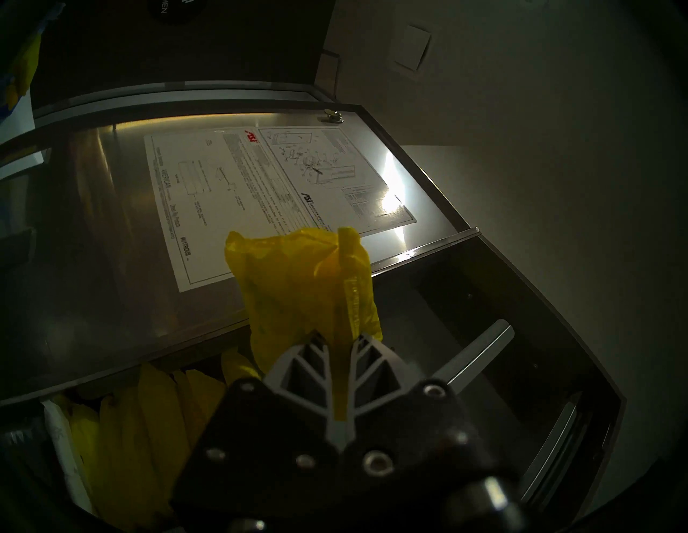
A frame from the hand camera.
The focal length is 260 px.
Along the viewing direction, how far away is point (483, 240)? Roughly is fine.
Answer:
32 cm
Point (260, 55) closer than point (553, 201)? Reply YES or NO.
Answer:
NO
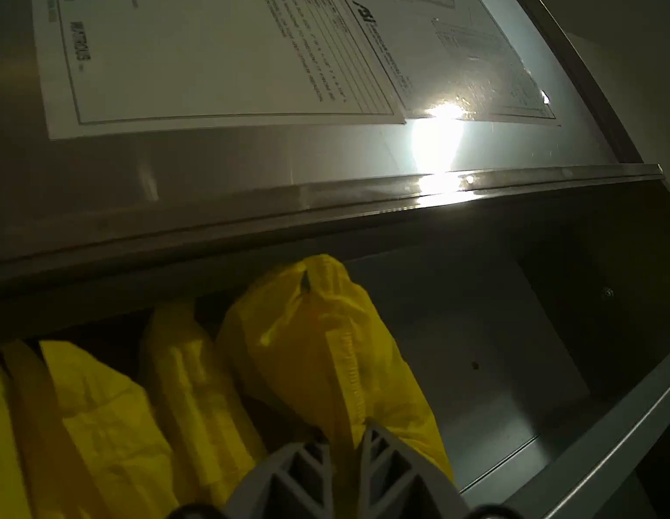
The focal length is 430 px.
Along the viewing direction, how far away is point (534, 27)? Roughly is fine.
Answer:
32 cm
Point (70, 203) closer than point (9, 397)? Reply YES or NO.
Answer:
NO
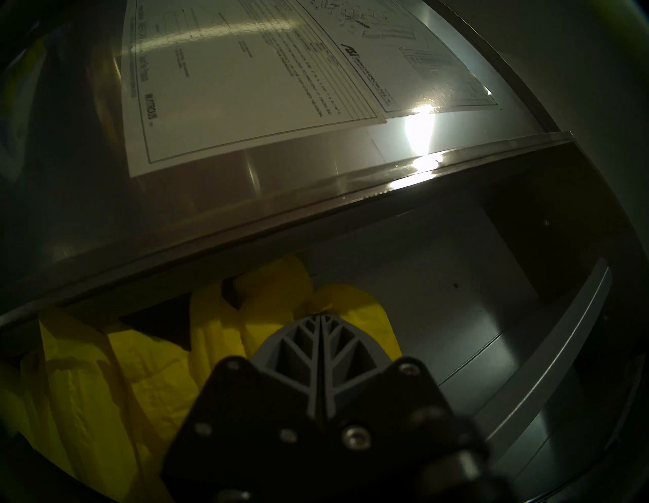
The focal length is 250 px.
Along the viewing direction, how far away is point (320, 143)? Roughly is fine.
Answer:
12 cm
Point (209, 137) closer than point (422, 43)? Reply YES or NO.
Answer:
YES
